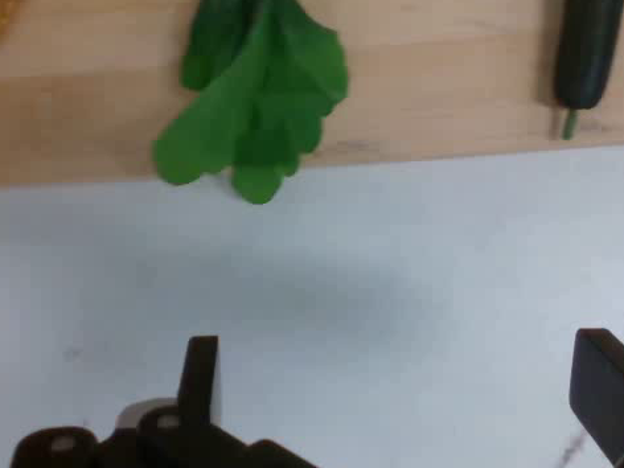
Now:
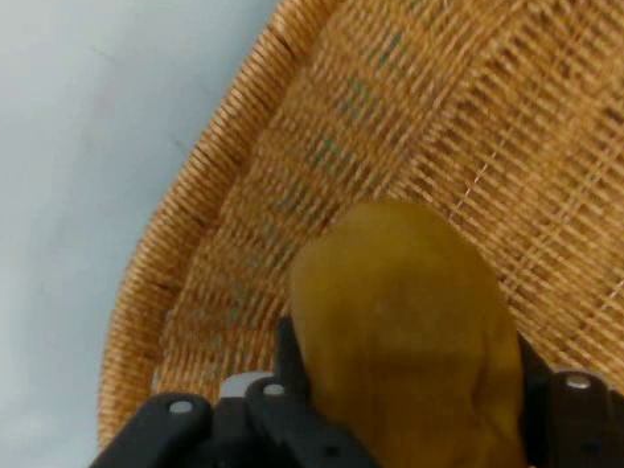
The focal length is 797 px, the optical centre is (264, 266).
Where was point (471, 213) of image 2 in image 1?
out of view
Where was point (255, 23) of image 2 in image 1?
out of view
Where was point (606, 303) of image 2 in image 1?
out of view
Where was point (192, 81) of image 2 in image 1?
out of view
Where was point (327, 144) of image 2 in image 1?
out of view
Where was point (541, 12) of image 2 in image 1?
out of view
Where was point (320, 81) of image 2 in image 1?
out of view
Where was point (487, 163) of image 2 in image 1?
out of view
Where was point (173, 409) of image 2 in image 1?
on the gripper
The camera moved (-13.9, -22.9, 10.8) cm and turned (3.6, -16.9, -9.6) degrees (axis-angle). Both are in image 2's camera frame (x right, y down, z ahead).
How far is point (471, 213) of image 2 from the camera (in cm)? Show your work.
Same point in image 1: out of view, so can't triangulate
Estimated depth ≈ 29.6 cm
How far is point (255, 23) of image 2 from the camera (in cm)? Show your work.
Same point in image 1: out of view, so can't triangulate
Estimated depth ≈ 34.2 cm
